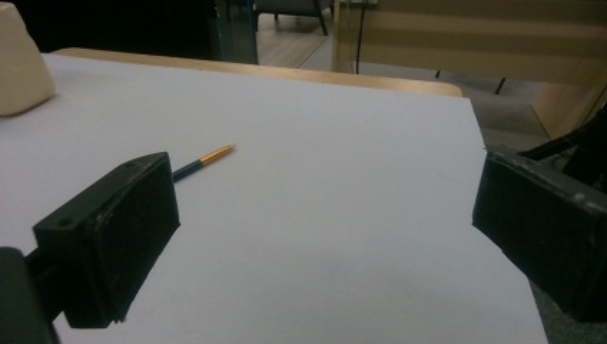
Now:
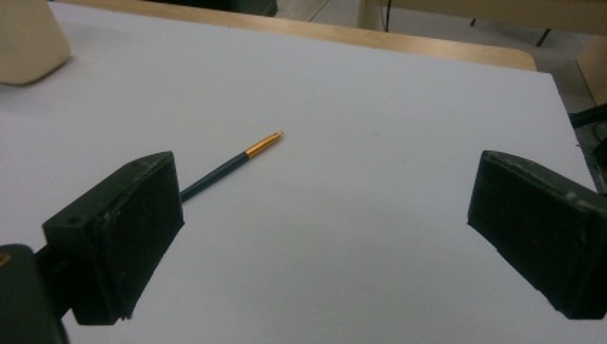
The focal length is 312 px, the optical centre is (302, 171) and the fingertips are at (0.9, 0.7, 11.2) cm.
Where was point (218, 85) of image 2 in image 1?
[184, 112]
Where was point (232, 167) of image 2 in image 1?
[186, 172]
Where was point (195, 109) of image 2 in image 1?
[161, 131]
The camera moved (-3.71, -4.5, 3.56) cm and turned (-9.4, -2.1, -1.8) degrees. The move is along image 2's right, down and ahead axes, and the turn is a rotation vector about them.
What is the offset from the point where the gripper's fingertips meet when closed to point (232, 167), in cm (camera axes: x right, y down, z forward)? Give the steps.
Match in image 1: (186, 172)
Lens distortion: small
Without the rotation = (186, 172) rotated by (9.4, 2.1, 1.8) degrees = (198, 117)
Shift in y = 117 - 167 = -50 px
Pixels from centre = 117 - 171 = -54 px
Depth = (focal length × move down - pixels from centre × move ahead) / shift = (312 × (-4.5) - (-54) × 3.56) / (-50) = (-1404 - (-192.24)) / (-50) = -1211.76 / (-50) = 24.2 cm
Right of the camera = (x - centre x) × depth / focal length = (232 - 302) × 24.2 / 312 = -5.4 cm
Down from the camera = (y - centre y) × depth / focal length = (167 - 171) × 24.2 / 312 = -0.3 cm
From the fingertips = (right, down, depth) - fingertips = (-5.4, -0.3, 24.2) - (0.9, 0.7, 11.2) = (-6.3, -1.0, 13.0) cm
If I closed now, would that point be between the fingertips? no
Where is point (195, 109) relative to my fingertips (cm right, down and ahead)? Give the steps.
Match in image 1: (161, 131)
Lens distortion: small
Without the rotation = (161, 131) rotated by (9.4, 2.1, 1.8) degrees = (172, 74)
Shift in y = 74 - 109 = -35 px
Pixels from centre = 74 - 171 = -97 px
Depth = (focal length × move down - pixels from centre × move ahead) / shift = (312 × (-4.5) - (-97) × 3.56) / (-35) = (-1404 - (-345.32)) / (-35) = -1058.68 / (-35) = 30.2 cm
Right of the camera = (x - centre x) × depth / focal length = (195 - 302) × 30.2 / 312 = -10.4 cm
Down from the camera = (y - centre y) × depth / focal length = (109 - 171) × 30.2 / 312 = -6.0 cm
From the fingertips = (right, down, depth) - fingertips = (-10.4, -6.0, 30.2) - (0.9, 0.7, 11.2) = (-11.3, -6.7, 19.0) cm
If I closed now, would that point be between the fingertips? no
